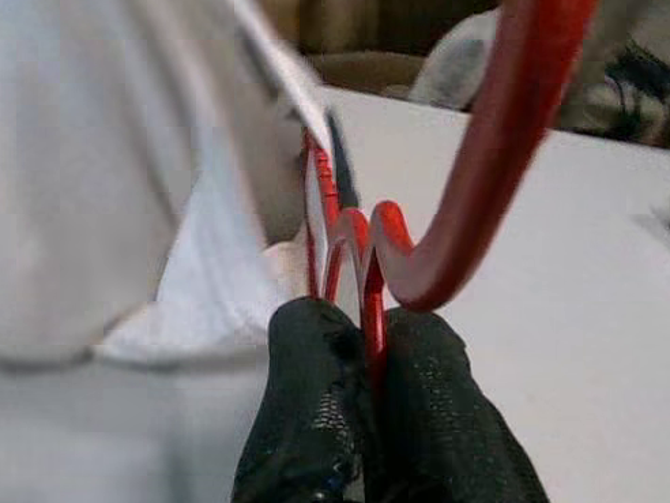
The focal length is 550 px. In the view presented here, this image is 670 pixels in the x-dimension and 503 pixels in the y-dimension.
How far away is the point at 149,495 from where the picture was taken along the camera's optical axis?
203 millimetres

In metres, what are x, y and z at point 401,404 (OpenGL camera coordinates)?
(0.008, -0.019, -0.067)

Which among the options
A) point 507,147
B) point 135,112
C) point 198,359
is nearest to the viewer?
point 507,147

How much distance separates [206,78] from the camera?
0.18 m

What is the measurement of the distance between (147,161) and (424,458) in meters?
0.17

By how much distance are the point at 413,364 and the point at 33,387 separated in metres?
0.23

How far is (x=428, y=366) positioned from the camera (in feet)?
0.23

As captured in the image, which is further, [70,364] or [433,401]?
[70,364]

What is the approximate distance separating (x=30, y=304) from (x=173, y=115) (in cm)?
10.1

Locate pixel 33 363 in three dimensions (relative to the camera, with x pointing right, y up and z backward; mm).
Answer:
(-138, -51, -247)

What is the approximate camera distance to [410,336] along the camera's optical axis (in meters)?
0.08

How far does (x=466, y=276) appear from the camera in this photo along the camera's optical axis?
56 millimetres

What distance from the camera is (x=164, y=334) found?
233 millimetres

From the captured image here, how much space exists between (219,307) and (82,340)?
7.5 centimetres

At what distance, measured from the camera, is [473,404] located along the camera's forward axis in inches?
2.57

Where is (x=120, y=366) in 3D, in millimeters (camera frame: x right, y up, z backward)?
(-99, -53, -250)

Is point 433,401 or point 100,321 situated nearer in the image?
point 433,401

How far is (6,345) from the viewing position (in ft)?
0.76

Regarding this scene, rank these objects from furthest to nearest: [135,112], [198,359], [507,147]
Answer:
[198,359] > [135,112] > [507,147]

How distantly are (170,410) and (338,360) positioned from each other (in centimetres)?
18.3

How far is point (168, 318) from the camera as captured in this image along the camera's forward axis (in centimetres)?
22.8

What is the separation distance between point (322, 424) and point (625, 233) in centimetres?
40.1

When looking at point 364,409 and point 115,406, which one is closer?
point 364,409
